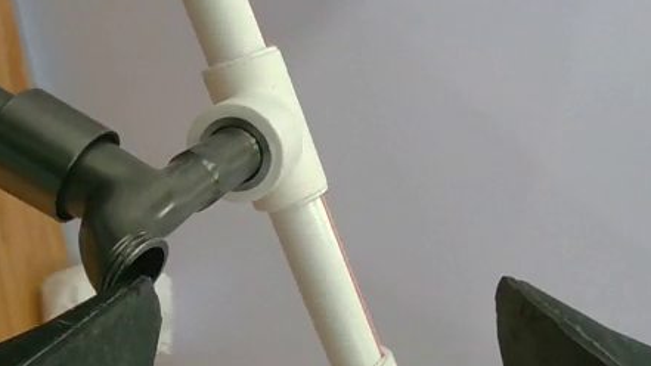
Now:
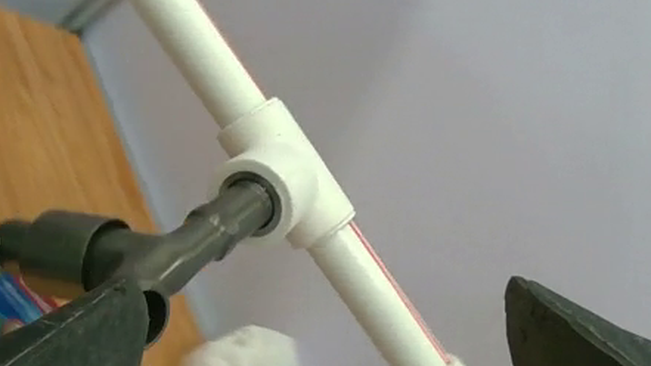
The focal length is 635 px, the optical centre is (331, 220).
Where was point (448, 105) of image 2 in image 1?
[378, 79]
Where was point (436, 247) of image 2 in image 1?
[336, 215]
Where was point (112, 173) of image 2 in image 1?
[1, 60]
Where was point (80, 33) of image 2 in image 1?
out of view
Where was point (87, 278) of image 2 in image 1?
moved
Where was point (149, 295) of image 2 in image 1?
moved
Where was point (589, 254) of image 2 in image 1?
[479, 253]
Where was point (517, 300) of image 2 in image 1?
on the gripper
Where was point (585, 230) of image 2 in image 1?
[480, 230]
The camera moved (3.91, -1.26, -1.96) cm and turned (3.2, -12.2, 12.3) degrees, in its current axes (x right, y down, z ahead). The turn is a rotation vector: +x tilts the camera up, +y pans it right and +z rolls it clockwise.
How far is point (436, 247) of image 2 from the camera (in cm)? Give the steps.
Match in image 1: (336, 215)
Lens distortion: small
Without the rotation = (336, 215) rotated by (-3.2, 12.2, -12.3) degrees = (475, 235)
Shift in x = 475 - 436 = 39 px
Pixels from centre = 475 - 331 = 144 px
Depth = (focal length * move right - pixels from centre * move ahead) / shift = (635 * 3.91 - 144 * (-1.96)) / 39 = (2482.85 - (-282.24)) / 39 = 2765.09 / 39 = 70.9 cm
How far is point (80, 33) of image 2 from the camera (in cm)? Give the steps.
Match in image 1: out of view, so can't triangulate
Depth ≈ 93.6 cm
